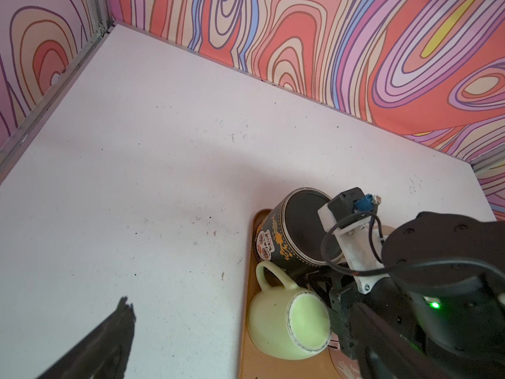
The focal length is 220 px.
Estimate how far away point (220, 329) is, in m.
0.310
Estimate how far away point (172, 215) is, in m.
0.357
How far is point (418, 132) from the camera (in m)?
0.698
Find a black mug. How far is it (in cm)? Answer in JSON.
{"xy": [280, 234], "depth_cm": 29.4}
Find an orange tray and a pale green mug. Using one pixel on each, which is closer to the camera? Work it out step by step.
Orange tray: at (286, 375), depth ≈ 30.8 cm
Pale green mug: at (283, 323), depth ≈ 24.3 cm
Depths: 24.3 < 30.8
Closer to the camera: pale green mug
